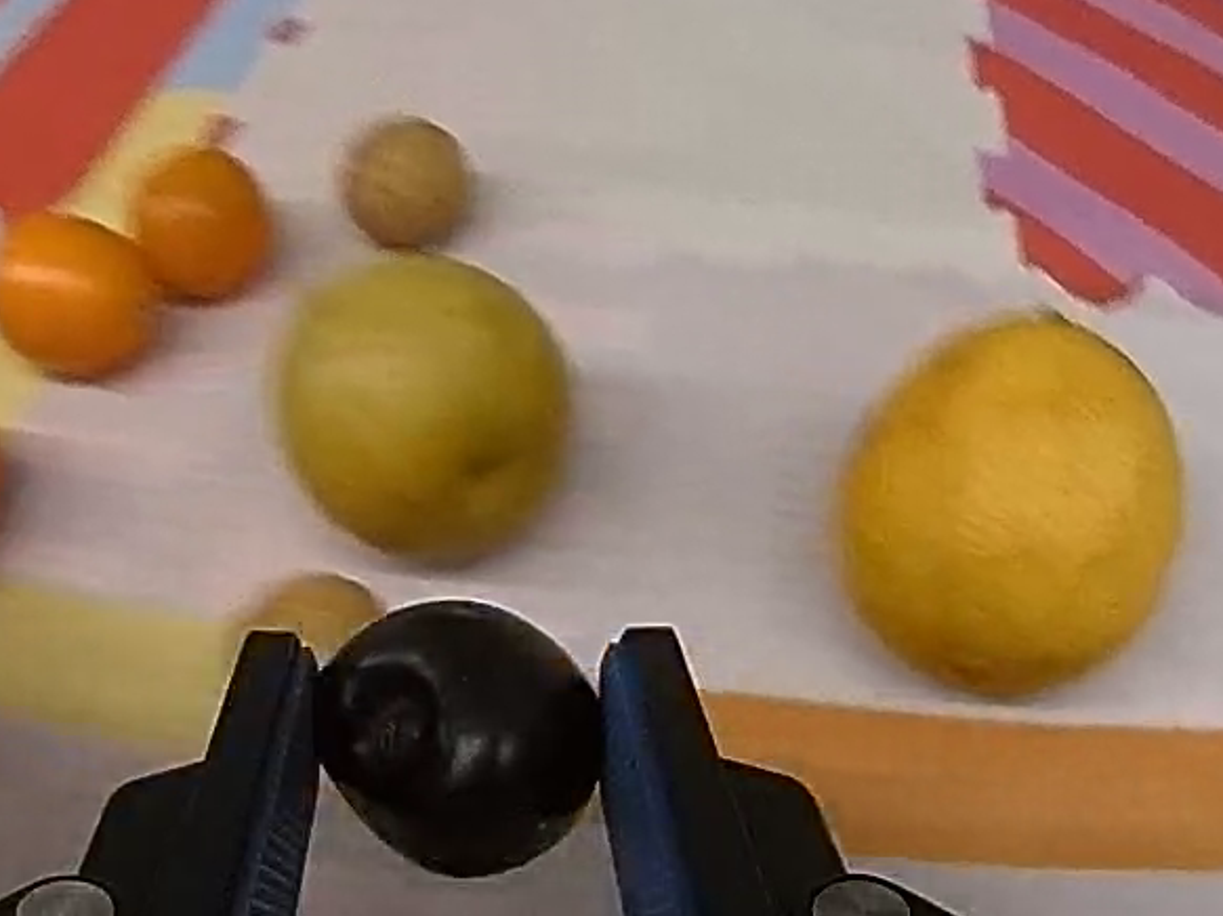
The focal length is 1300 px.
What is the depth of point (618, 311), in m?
0.262
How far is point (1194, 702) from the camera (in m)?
0.179
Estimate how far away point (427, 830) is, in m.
0.111
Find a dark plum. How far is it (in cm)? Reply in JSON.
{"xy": [452, 738], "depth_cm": 10.9}
